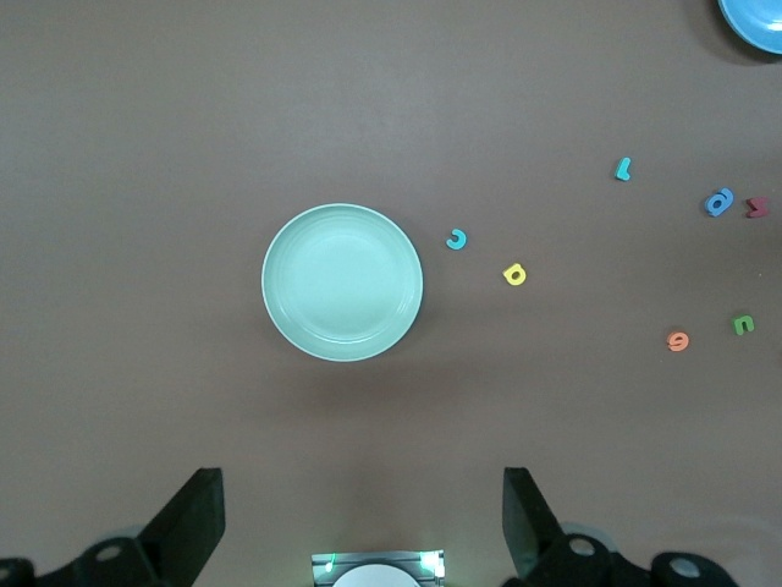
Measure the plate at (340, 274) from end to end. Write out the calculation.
True size ≈ 19.6 cm
Edges: (262, 282), (422, 282)
Size in the image = 422 - 262 = 160 px
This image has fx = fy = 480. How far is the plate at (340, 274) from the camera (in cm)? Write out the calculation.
Distance from the camera = focal length * true size / size in the image = 480 * 19.6 / 160 = 58.8 cm
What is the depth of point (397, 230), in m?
0.57
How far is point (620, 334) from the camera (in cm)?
62.8
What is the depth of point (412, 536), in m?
0.69
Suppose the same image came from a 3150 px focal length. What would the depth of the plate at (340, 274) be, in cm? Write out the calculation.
Distance from the camera = focal length * true size / size in the image = 3150 * 19.6 / 160 = 385.9 cm
